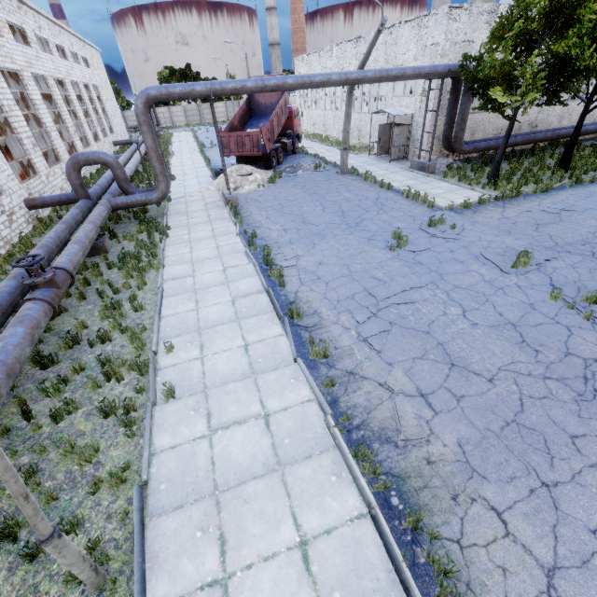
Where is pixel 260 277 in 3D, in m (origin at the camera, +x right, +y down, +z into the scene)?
(-1.18, -0.65, 9.31)

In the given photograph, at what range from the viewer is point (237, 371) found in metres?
6.39

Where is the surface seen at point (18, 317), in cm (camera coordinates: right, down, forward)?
(-596, 41, 635)

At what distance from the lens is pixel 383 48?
70.2 ft

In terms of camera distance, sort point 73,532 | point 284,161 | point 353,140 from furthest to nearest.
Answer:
point 353,140, point 284,161, point 73,532

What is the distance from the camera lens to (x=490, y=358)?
620 cm

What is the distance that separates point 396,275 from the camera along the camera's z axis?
29.8 feet

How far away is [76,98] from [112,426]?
34.0 meters

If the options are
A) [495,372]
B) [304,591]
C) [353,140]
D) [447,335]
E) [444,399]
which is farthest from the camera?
[353,140]

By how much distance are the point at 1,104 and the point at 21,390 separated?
1776 cm

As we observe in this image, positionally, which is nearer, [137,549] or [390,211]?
[137,549]

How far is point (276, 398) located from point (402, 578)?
10.2 ft

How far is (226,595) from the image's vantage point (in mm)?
3547

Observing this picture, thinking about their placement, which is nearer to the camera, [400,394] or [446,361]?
[400,394]

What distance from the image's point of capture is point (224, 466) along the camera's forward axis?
188 inches

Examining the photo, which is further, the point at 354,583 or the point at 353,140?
the point at 353,140

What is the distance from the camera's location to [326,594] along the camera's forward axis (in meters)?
3.49

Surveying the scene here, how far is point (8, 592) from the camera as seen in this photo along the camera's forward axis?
3.71 meters

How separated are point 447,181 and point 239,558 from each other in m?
18.5

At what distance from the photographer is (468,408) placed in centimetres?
532

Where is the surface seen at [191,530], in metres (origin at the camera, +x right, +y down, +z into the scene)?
(-1.47, 3.19, 4.11)

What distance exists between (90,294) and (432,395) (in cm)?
1006

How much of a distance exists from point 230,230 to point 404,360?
31.1ft
